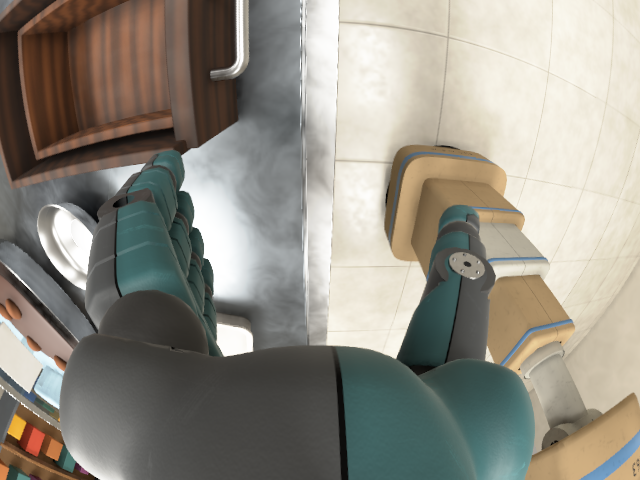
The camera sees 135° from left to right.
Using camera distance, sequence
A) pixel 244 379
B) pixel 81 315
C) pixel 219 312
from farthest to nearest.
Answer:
pixel 81 315, pixel 219 312, pixel 244 379

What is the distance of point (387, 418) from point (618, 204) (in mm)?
2638

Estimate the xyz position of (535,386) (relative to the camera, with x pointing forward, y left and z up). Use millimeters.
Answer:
(437, -515, -350)

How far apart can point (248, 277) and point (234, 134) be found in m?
0.213

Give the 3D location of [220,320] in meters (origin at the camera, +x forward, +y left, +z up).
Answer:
(0.431, 0.170, -0.138)

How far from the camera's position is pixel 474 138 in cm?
106.4

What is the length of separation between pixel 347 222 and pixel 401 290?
606 millimetres

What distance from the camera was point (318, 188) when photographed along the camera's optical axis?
14.62 inches

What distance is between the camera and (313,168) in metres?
0.355

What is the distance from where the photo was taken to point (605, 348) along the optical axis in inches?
73.73

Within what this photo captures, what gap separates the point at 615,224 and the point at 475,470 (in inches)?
108.47

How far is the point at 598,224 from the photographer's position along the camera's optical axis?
130.2cm

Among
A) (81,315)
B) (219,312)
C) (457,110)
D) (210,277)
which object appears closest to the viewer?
(210,277)

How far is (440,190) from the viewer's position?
88.6cm

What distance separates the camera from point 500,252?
2.107ft

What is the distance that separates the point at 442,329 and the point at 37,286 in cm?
75.4

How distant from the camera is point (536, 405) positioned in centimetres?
291.6

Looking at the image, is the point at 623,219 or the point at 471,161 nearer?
the point at 471,161

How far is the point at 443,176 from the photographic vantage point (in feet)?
3.208

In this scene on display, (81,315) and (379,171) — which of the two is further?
(379,171)

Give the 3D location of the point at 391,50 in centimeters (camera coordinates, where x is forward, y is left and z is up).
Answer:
(87.2, -28.4, 75.2)

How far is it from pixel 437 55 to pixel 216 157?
106.5cm

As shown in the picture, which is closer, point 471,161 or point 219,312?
point 219,312
